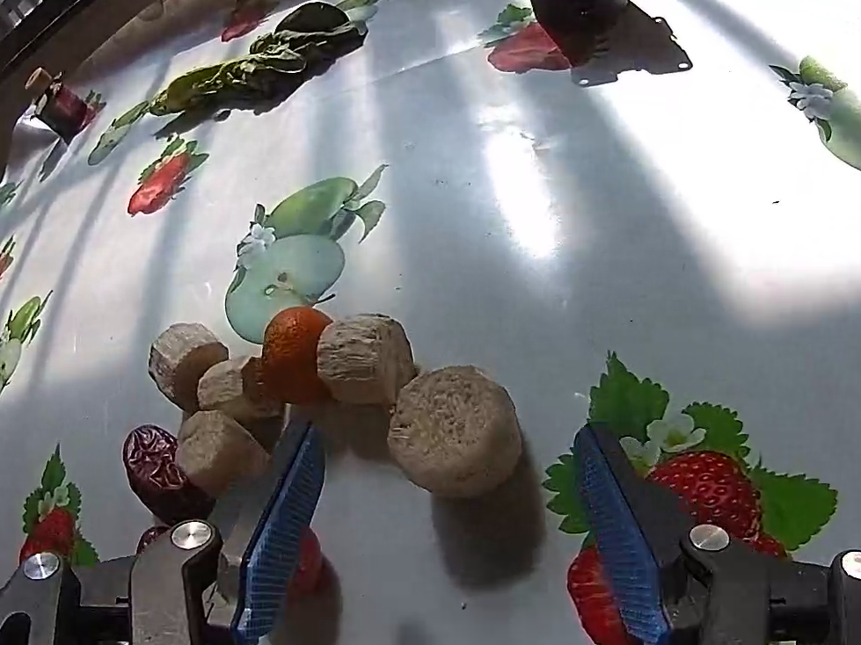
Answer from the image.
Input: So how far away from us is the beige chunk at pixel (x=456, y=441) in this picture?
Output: 12.7 cm.
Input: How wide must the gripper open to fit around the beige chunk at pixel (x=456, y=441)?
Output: 3.2 cm.
